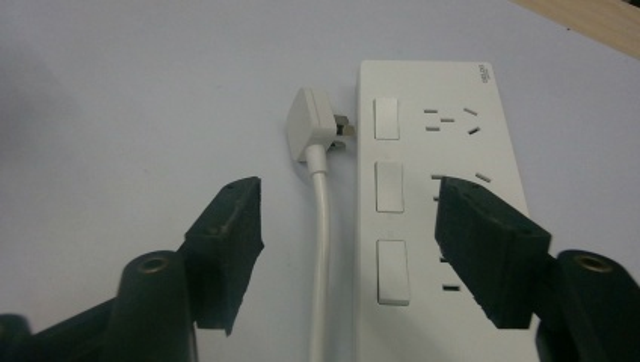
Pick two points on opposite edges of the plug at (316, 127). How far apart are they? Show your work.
Physical size ≈ 3.9 cm
Endpoints: (302, 88), (325, 150)
Size in pixels = √((325 − 302)² + (150 − 88)²) = 66 px
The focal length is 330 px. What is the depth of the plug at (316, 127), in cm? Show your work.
Distance from the camera = focal length × physical size / size in pixels = 330 × 3.9 / 66 = 19.5 cm
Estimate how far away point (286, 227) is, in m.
0.19
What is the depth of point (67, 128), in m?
0.23
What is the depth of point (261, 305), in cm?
17.2
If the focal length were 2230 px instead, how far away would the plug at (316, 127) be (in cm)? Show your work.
Distance from the camera = focal length × physical size / size in pixels = 2230 × 3.9 / 66 = 131.8 cm
